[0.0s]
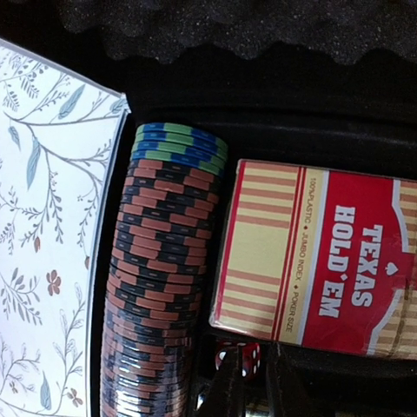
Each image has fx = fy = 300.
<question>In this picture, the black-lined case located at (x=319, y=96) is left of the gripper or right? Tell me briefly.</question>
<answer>It's right for the black-lined case located at (x=319, y=96).</answer>
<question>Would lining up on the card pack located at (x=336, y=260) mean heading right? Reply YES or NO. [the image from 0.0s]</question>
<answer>YES</answer>
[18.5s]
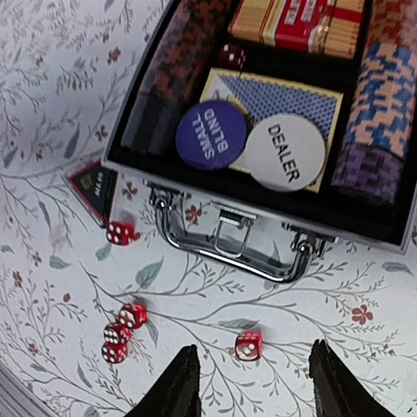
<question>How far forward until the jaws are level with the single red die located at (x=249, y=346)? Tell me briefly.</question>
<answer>I'd say 2.4 inches.</answer>
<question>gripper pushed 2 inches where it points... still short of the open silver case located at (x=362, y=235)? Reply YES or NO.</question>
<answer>YES</answer>
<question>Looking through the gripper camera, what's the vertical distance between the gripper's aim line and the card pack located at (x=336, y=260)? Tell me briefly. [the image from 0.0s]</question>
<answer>A correction of 1.1 inches up.</answer>
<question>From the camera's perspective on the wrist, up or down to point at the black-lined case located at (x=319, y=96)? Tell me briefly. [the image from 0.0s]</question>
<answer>The gripper should go up.</answer>
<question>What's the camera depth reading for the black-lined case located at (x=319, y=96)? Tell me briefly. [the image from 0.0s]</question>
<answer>It's roughly 3.7 inches from the lens.</answer>
